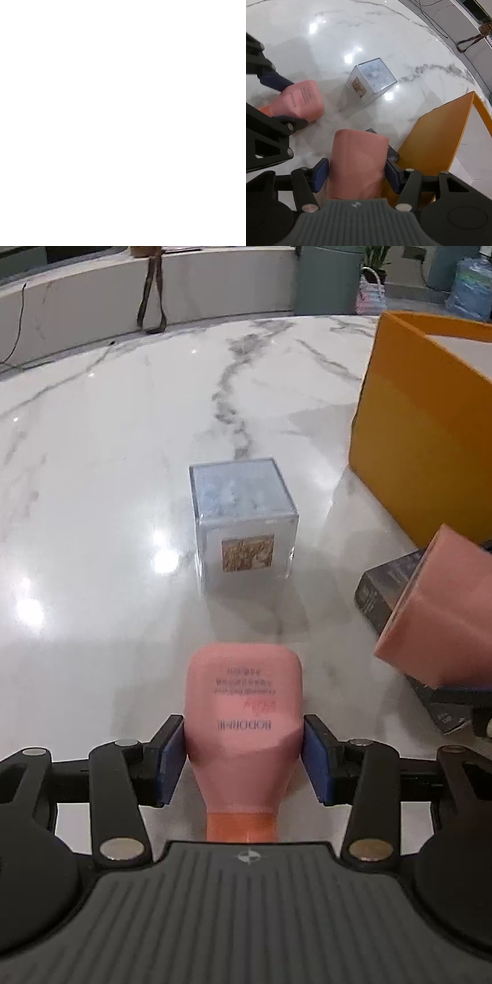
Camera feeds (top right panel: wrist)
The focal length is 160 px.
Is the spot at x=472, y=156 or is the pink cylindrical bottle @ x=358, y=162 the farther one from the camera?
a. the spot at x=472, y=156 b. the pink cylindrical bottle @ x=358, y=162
a
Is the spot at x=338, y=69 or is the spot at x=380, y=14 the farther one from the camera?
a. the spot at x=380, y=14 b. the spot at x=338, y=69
a
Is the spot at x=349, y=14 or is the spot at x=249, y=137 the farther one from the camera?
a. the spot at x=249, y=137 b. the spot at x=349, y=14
b
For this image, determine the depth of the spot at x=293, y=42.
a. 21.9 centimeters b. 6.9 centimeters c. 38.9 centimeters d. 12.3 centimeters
a
